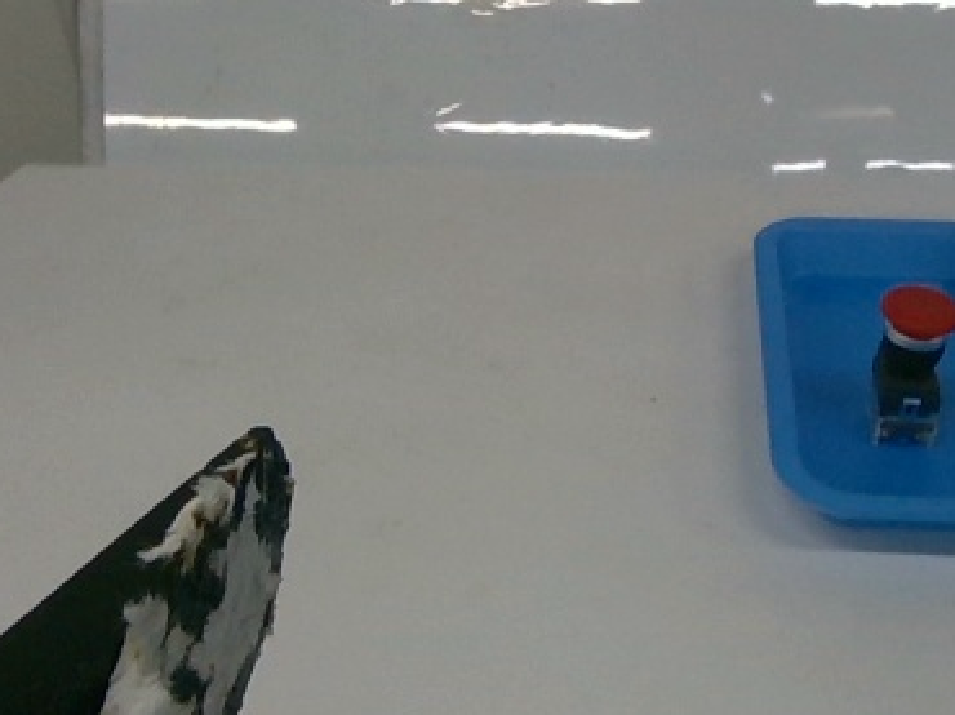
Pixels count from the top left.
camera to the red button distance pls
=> Approximately 19.2 inches.
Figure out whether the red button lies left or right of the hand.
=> Right.
